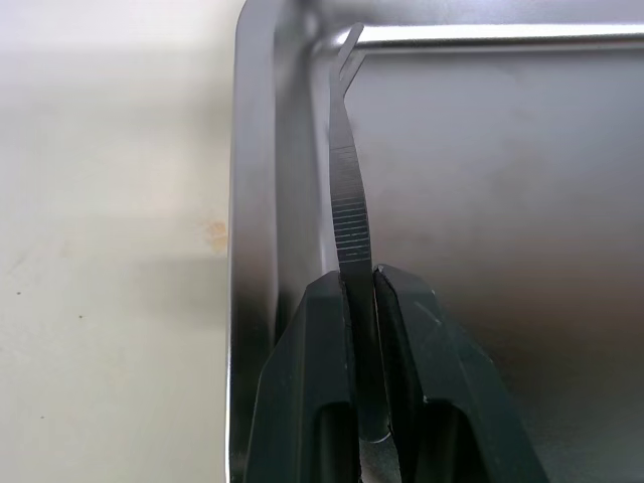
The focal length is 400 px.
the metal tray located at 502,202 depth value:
6 inches
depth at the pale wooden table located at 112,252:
5 inches
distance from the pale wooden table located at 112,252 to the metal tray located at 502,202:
5 inches
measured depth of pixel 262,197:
4 inches
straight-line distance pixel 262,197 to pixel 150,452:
3 inches
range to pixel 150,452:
4 inches
